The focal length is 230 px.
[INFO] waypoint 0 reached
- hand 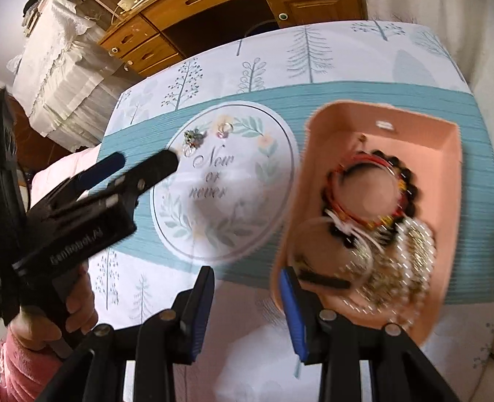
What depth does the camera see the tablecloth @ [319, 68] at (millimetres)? It's roughly 235 millimetres from the lens.
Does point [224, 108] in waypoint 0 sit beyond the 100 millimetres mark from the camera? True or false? true
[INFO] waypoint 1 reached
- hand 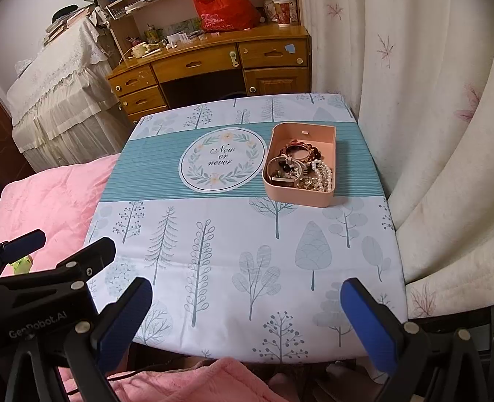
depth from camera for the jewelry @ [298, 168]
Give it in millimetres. It's about 417 millimetres away.
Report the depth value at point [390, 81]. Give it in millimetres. Somewhere near 295 millimetres.
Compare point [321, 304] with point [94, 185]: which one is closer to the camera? I'd say point [321, 304].
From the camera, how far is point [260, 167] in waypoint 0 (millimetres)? 234 millimetres or so.
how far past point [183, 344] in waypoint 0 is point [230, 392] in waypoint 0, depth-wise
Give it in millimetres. I'd say 118 millimetres.
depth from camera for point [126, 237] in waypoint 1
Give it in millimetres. The depth is 424 millimetres.
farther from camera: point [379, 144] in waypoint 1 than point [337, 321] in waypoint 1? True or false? true
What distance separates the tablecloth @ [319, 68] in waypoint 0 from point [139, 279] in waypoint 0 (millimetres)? Best guess: 363 millimetres.
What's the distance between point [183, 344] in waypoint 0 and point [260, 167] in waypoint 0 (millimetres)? Approximately 194 millimetres.
